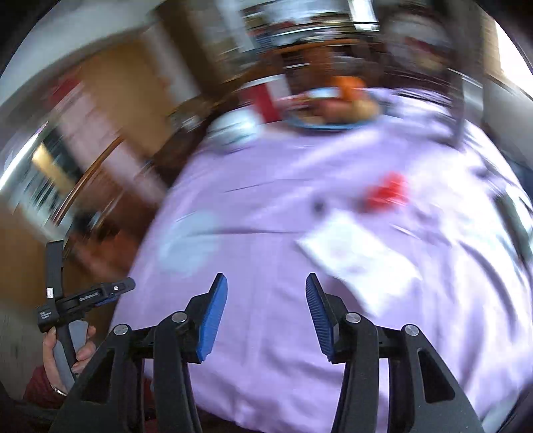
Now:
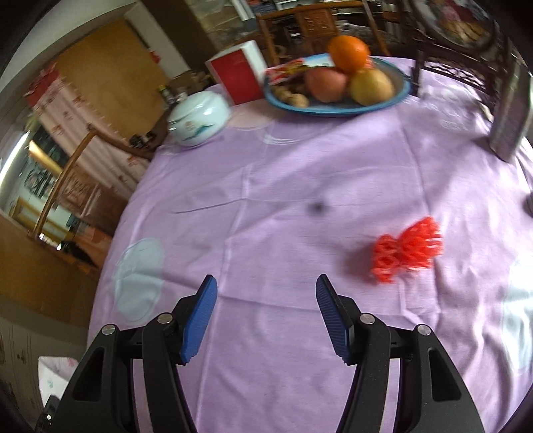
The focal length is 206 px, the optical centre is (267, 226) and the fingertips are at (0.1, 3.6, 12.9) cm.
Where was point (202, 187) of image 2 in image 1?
[244, 174]
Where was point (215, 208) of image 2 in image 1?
[257, 186]
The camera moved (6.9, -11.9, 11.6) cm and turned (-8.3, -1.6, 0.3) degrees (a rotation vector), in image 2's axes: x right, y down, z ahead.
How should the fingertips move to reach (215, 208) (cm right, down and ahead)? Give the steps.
In image 1: (257, 186)
Lens distortion: small
Corrected for the turn = (257, 186) rotated by (8.3, 1.6, -0.3) degrees = (262, 154)
Parallax in y = 154 - 208 = -54 px
Pixels from centre = 154 - 226 = -72 px
Depth = (focal length × move down - pixels from centre × move ahead) / parallax = (206 × (-11.9) - (-72) × 11.6) / (-54) = (-2451.4 - (-835.2)) / (-54) = -1616.2 / (-54) = 29.9 cm
Right of the camera ≈ -7.9 cm
Down from the camera ≈ -2.8 cm
From the fingertips = (right, down, depth) - fingertips = (-7.9, -2.8, 29.9) - (0.1, 3.6, 12.9) = (-8.0, -6.4, 17.0) cm
Between the fingers? no
